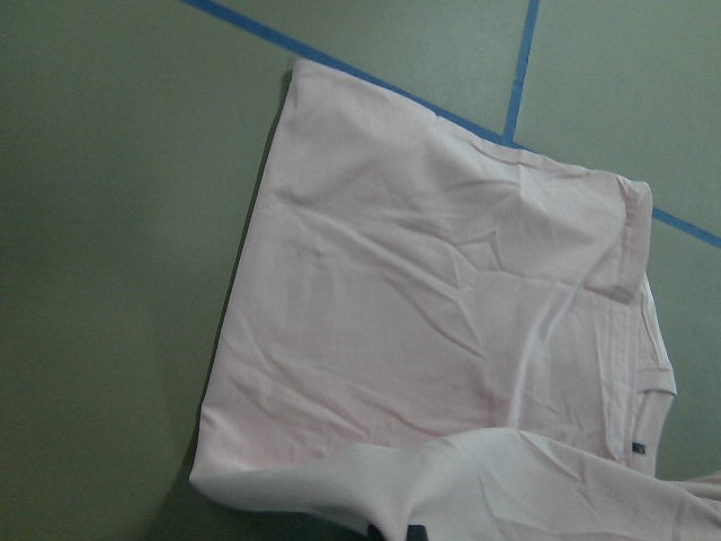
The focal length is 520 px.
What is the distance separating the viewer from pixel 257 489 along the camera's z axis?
26.9 centimetres

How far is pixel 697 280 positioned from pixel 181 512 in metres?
0.463

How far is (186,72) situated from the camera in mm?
347

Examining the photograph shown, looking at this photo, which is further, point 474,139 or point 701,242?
point 701,242

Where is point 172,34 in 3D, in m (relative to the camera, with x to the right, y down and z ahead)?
(-0.125, -0.159, 0.348)

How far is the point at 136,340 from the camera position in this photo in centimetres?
31.6

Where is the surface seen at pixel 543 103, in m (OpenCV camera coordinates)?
(0.154, -0.144, 0.442)

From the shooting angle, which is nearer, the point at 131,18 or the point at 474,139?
the point at 131,18

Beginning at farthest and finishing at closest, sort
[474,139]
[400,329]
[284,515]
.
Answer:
[474,139]
[400,329]
[284,515]

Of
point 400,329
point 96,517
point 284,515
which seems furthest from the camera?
point 400,329

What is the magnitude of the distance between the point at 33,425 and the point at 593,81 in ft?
1.626

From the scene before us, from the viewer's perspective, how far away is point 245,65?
36.1 centimetres

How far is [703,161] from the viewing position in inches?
19.52

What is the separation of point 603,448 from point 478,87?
0.303m

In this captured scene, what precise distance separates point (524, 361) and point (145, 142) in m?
0.310

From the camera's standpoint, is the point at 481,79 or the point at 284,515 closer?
the point at 284,515

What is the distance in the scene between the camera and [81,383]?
0.996ft

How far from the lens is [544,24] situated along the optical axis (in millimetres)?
454

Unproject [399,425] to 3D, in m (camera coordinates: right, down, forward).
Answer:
(0.026, 0.104, 0.360)

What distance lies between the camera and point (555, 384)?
16.03 inches

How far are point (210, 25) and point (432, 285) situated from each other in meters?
0.238

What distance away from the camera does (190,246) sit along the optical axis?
0.334 m

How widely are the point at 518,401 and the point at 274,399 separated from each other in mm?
185
